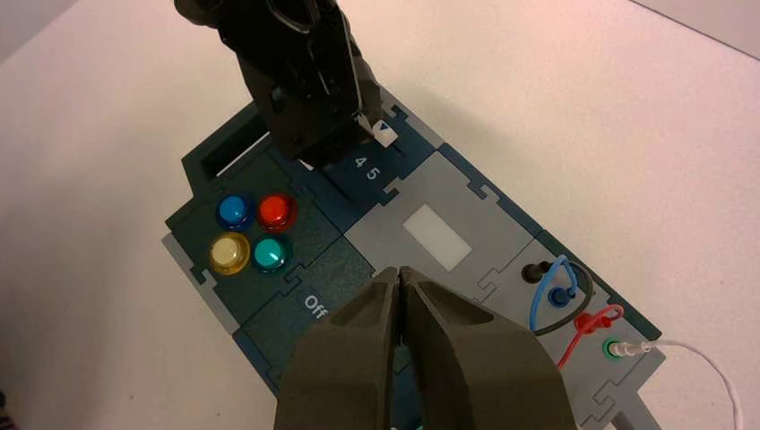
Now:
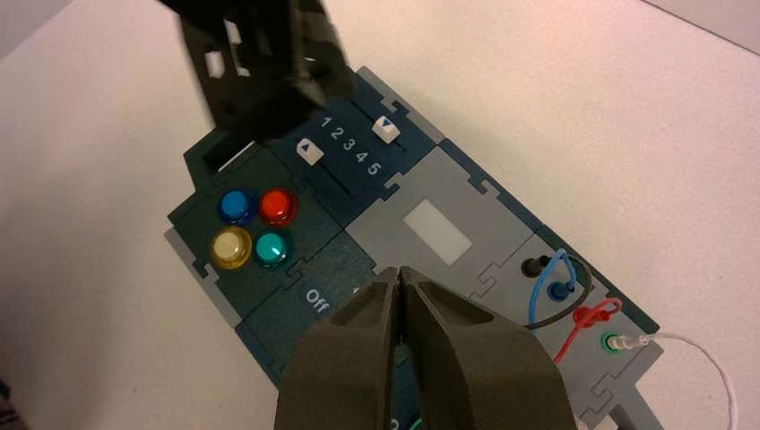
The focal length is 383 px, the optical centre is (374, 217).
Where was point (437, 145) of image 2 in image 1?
[437, 150]
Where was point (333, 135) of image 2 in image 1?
hidden
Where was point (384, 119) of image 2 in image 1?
[382, 123]
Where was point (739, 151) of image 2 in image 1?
[740, 156]
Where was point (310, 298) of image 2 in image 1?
[309, 304]
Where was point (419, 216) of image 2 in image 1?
[419, 221]
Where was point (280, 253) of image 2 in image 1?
[278, 258]
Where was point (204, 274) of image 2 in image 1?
[202, 280]
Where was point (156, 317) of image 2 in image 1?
[153, 323]
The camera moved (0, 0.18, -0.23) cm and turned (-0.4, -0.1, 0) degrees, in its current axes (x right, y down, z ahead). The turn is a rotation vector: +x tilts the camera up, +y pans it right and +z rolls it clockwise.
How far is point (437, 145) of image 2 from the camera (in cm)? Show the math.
Same point in image 1: (437, 150)
Lens distortion: small
Without the rotation = (437, 150) rotated by (0.4, 0.1, 0) degrees = (438, 147)
Shift in y = 147 - 145 = 2 px, too small to triangulate
Depth ~ 30.3 cm
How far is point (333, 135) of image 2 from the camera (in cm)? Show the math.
Same point in image 1: hidden, so can't triangulate
Depth ~ 31.3 cm
